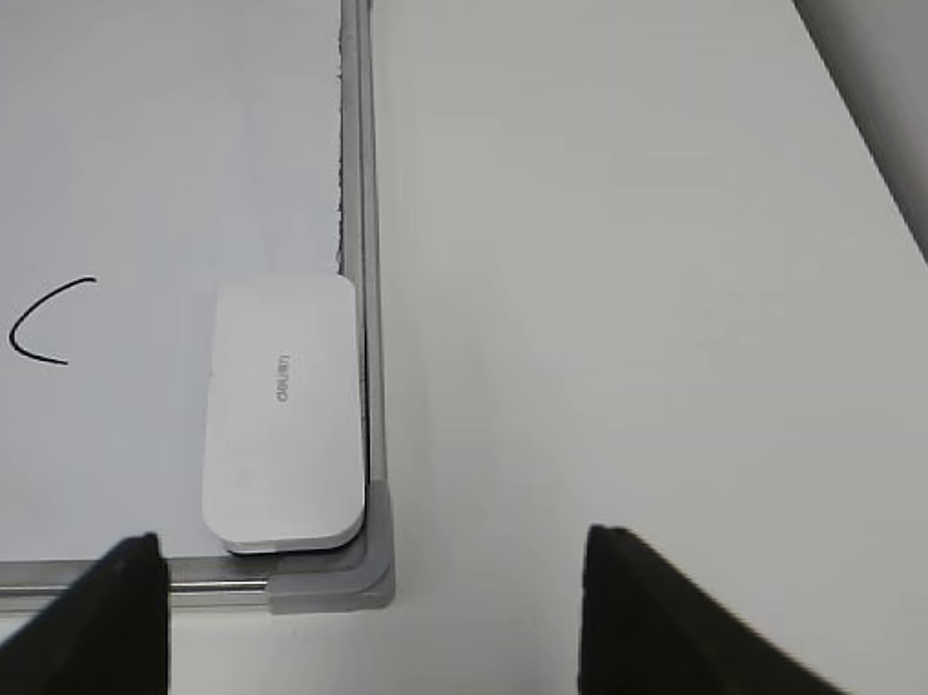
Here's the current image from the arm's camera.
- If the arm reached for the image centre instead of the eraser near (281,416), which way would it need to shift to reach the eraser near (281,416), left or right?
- Left.
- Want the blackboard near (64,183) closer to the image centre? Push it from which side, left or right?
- Left.
